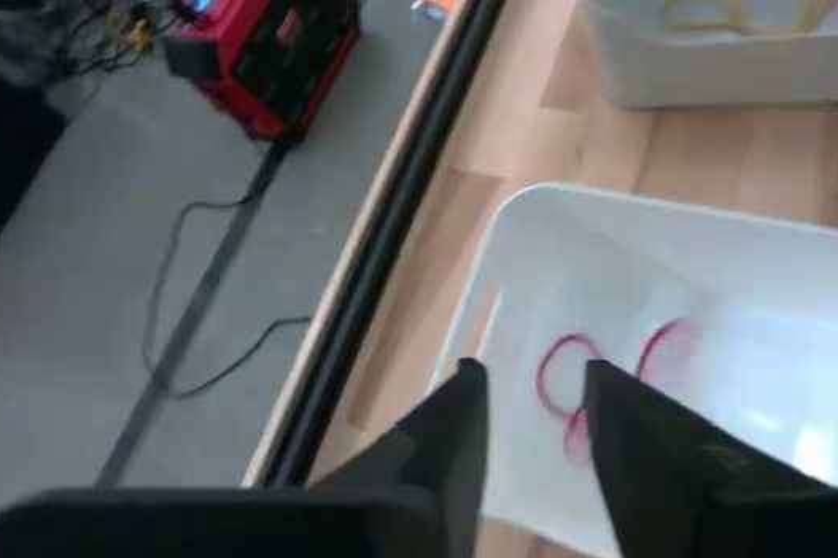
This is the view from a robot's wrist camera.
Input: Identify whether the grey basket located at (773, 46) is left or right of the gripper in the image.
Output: right
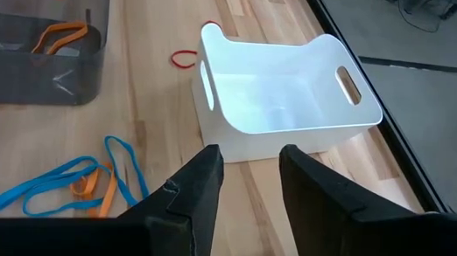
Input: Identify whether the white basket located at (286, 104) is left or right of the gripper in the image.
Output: right
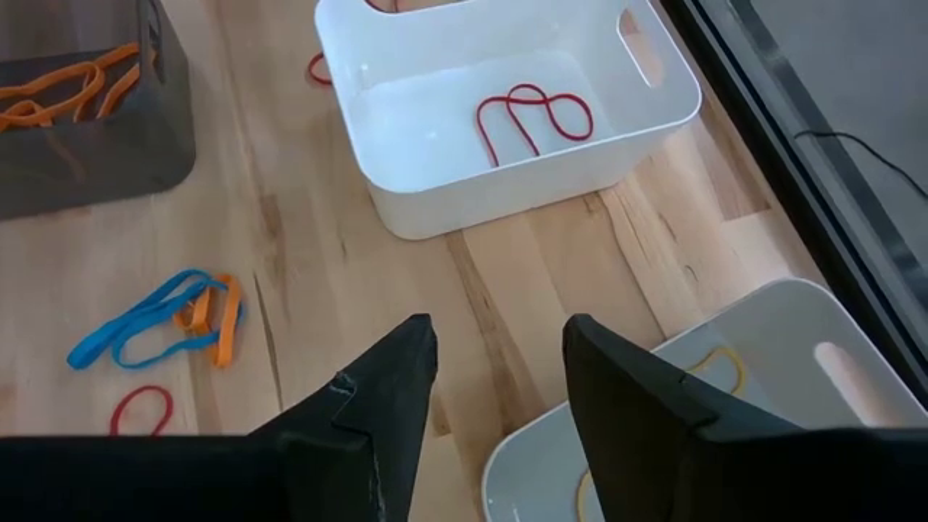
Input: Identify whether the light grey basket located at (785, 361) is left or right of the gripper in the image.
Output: right
